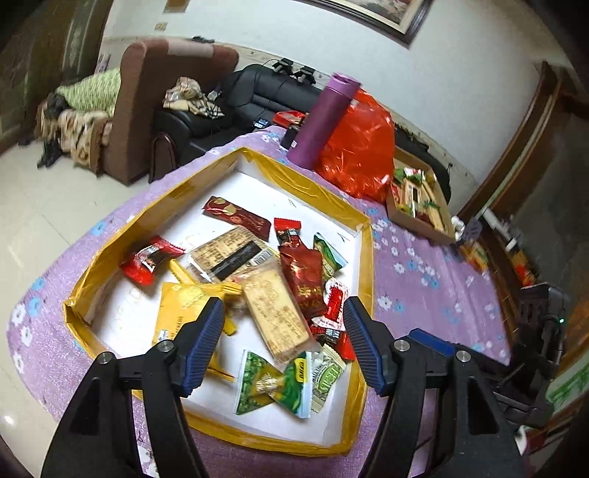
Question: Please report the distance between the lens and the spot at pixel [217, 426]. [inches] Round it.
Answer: 4 in

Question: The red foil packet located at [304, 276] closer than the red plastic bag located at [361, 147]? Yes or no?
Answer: yes

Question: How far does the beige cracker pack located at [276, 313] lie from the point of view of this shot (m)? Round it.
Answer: 0.18 m

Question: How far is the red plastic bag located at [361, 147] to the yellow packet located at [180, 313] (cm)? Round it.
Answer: 44 cm

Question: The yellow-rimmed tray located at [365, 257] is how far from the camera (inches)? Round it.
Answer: 11 in

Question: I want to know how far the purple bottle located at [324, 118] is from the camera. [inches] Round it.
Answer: 15 in

